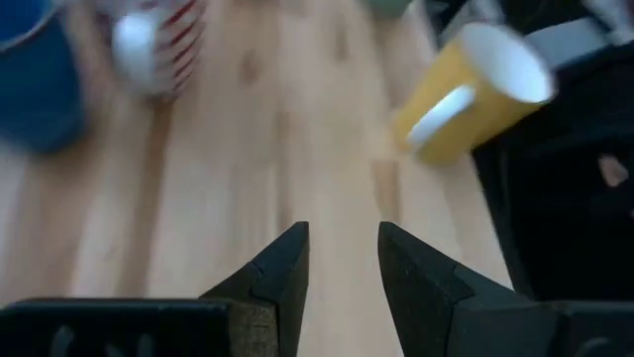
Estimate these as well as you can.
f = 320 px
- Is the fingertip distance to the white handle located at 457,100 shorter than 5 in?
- no
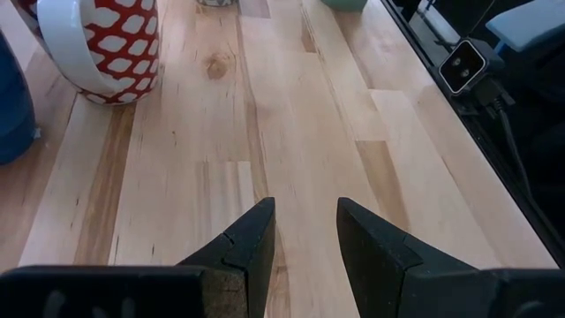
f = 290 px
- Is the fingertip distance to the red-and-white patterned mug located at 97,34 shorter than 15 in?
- yes
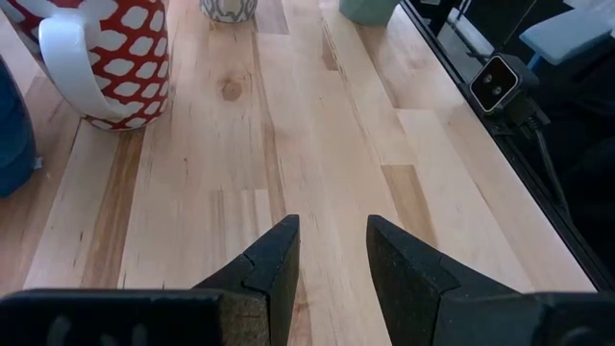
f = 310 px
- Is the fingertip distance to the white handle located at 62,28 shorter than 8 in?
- yes
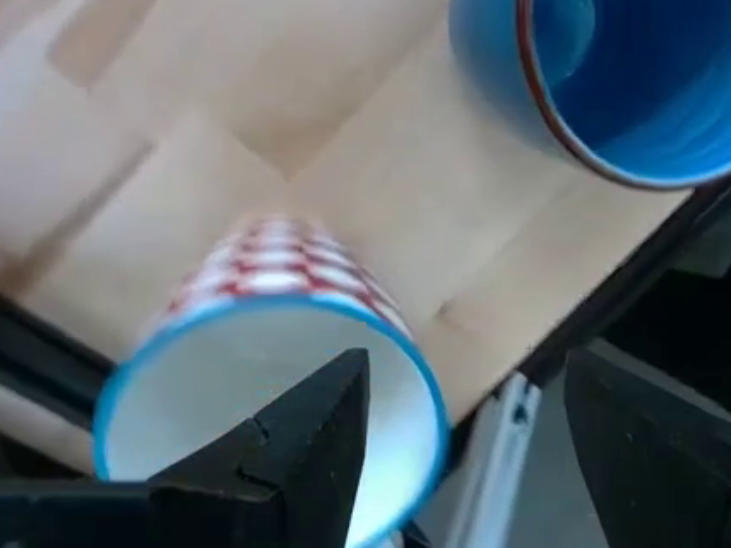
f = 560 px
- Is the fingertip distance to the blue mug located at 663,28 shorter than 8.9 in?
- yes
